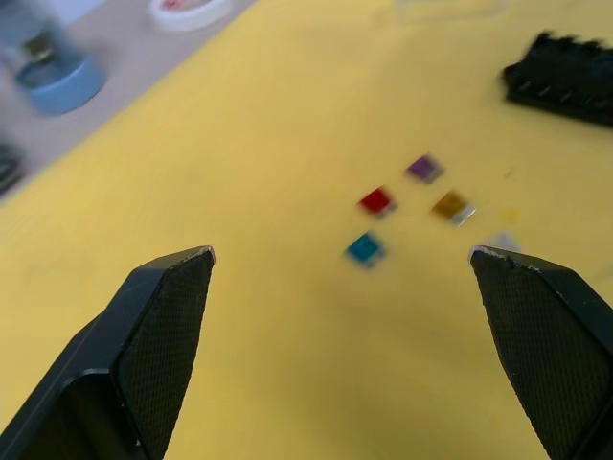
open gripper how much for the blue fuse at <365, 251>, in mm? Reply in plain English. -> The blue fuse at <365, 251>: about 18 mm.
i need the depth for the red fuse at <377, 201>
Give it in mm. Reply in plain English. -> Roughly 236 mm from the viewpoint.
What is the distance between the camera and the blue fuse at <365, 251>, in mm? Reply in plain English. -> About 219 mm from the camera.
Quick check: width of the red fuse at <377, 201>, in mm? Reply in plain English. -> Close to 17 mm.
